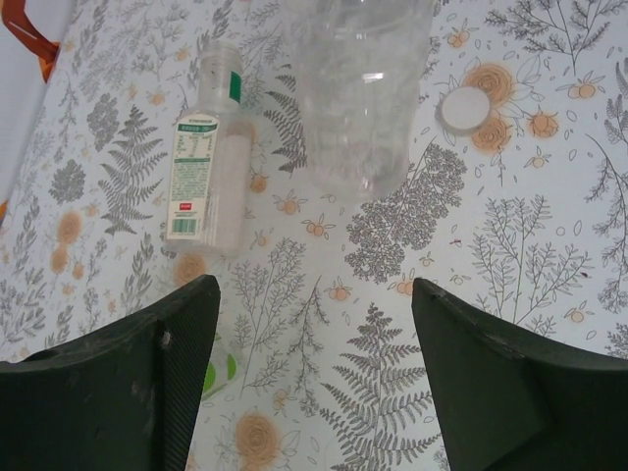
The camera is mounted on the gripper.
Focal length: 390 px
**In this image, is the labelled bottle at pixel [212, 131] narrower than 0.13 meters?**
yes

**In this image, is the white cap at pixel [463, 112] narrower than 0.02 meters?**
no

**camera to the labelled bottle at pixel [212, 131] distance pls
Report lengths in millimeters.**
about 345 millimeters

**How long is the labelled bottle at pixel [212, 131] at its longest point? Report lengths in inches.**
about 8.0 inches

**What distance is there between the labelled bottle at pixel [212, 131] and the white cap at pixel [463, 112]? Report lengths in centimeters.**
about 21.5 centimeters

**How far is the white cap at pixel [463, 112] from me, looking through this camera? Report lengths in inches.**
about 12.2 inches

